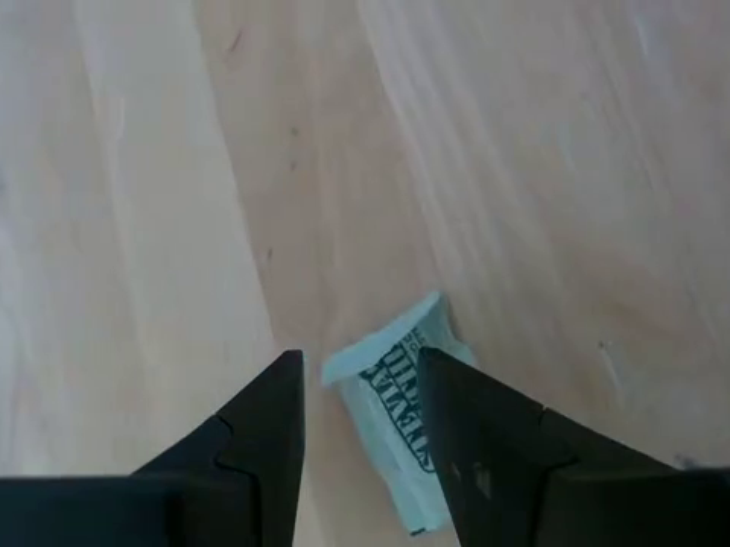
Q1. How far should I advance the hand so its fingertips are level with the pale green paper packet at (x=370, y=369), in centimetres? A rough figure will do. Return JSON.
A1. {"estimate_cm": 1}

